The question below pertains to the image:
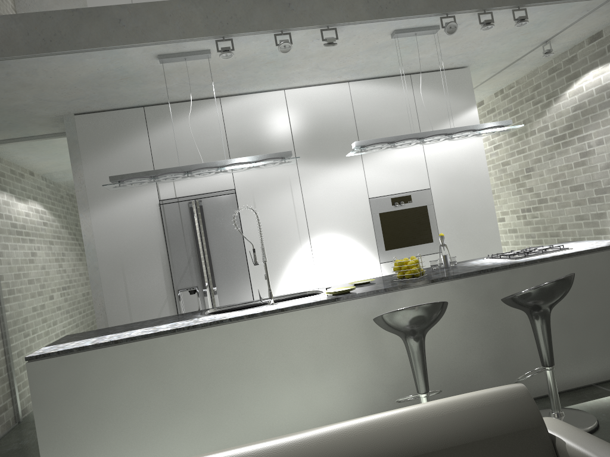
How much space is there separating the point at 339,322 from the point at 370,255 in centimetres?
210

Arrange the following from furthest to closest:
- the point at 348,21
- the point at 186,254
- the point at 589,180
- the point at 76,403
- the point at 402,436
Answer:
the point at 589,180
the point at 186,254
the point at 348,21
the point at 76,403
the point at 402,436

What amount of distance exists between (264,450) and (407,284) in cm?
203

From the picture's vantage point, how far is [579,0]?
4.46 m

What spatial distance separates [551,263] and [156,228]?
3554 mm

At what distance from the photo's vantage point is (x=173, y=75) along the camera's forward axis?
4.59m

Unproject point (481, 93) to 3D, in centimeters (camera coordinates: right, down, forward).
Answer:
(245, -188, 733)

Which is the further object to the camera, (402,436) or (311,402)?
(311,402)

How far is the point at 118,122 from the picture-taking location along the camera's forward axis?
5.23 metres

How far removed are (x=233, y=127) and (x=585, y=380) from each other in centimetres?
383

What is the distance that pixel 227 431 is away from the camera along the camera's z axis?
3397 millimetres

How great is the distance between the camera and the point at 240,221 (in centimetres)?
537

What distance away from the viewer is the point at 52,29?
12.2ft

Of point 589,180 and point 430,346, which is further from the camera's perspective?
point 589,180

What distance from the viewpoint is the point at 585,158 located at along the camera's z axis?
231 inches

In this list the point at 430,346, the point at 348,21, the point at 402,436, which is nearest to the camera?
the point at 402,436

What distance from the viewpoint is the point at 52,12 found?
374cm

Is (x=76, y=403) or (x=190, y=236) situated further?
(x=190, y=236)

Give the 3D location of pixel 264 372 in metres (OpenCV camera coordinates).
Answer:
(-0.27, 0.94, 3.45)

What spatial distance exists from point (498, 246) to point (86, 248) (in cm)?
430

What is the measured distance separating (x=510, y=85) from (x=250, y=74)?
12.8 ft

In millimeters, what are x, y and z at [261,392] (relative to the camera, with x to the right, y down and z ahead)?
(-285, 1069, 3441)

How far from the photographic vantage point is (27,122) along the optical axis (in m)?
5.21
